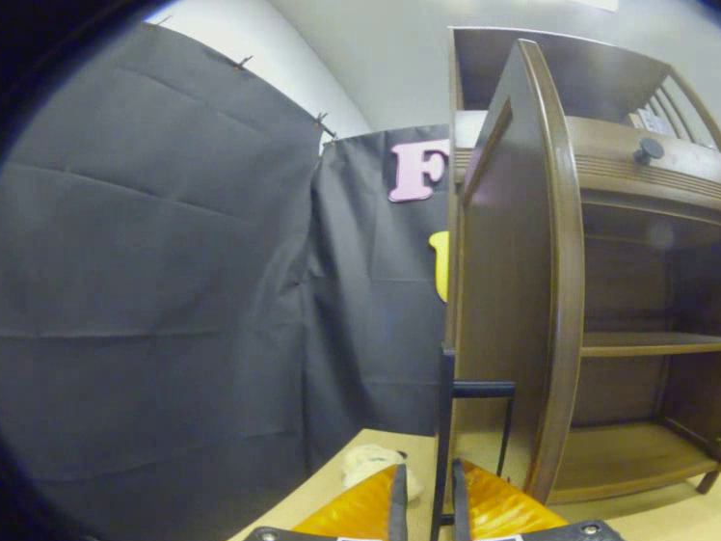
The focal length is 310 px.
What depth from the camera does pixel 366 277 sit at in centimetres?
127.6

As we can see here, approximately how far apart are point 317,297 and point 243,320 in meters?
0.387

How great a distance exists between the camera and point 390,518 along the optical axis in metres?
0.073

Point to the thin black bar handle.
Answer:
(445, 436)

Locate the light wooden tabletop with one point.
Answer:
(670, 532)

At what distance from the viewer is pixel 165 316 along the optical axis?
0.732 m

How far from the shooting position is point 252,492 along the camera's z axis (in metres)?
0.788

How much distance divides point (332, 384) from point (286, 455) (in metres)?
0.403

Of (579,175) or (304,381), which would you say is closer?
(579,175)

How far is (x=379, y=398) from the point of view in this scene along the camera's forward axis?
115.4cm

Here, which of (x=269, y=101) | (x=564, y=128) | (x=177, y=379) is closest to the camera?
(x=564, y=128)

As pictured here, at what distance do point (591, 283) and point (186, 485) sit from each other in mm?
1264

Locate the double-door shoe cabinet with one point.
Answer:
[650,242]

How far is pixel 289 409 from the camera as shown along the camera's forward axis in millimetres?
1097

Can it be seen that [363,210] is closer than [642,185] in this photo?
No

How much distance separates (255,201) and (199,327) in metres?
0.562

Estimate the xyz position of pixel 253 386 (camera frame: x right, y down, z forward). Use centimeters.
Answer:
(-39.5, 44.6, 98.2)

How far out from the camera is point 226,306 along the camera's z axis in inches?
37.36

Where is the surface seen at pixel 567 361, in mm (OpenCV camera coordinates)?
(93, 45, 112)

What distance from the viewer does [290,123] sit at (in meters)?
1.305
